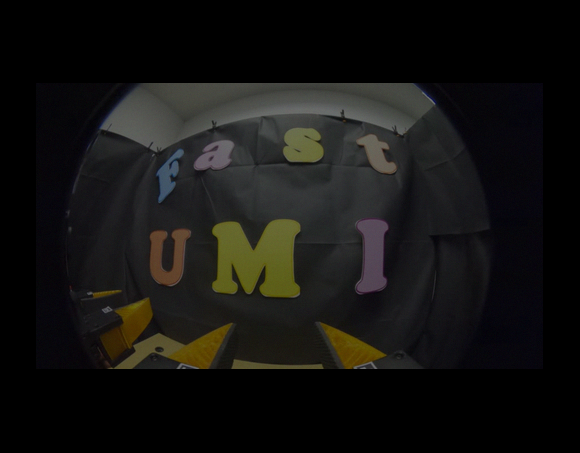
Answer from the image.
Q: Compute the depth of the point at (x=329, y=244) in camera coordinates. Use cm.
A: 67.6
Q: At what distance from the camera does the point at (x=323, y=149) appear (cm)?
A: 85.8
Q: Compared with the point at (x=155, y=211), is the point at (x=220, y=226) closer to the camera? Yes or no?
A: Yes
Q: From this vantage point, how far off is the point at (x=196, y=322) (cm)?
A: 63.6
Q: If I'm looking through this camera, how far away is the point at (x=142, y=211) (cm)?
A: 87.9
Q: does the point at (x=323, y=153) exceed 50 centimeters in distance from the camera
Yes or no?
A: Yes
